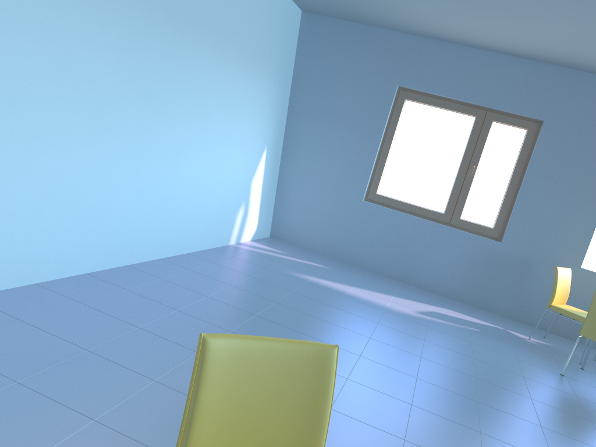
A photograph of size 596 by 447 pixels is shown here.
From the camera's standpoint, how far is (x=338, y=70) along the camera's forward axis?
18.3 feet

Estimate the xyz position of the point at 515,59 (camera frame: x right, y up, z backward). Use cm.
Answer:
(214, 161, -506)

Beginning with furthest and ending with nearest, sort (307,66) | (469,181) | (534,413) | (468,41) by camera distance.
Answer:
(307,66), (469,181), (468,41), (534,413)

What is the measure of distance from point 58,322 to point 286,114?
383cm

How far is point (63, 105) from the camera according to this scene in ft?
8.65

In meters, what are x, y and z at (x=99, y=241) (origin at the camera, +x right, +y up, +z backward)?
(-1.24, -0.11, -3.23)

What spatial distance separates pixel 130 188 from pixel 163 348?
1.25 meters

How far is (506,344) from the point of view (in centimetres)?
428

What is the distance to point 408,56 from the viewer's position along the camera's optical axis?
535 cm

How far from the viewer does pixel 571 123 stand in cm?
496

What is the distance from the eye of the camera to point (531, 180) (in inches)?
201

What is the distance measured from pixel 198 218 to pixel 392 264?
2291mm

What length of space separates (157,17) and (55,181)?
3.97 feet

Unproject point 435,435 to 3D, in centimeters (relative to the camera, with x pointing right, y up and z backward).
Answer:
(64, -99, -242)

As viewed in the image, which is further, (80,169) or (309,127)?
(309,127)

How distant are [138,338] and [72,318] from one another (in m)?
0.35

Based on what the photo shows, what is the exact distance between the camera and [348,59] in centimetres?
553

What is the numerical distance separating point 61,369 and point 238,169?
9.59ft

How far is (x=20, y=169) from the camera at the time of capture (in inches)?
99.1

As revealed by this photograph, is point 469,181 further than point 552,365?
Yes

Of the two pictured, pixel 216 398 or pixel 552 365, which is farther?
pixel 552 365

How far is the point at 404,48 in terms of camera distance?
5.36m

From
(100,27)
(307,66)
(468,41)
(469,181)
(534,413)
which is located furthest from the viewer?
(307,66)
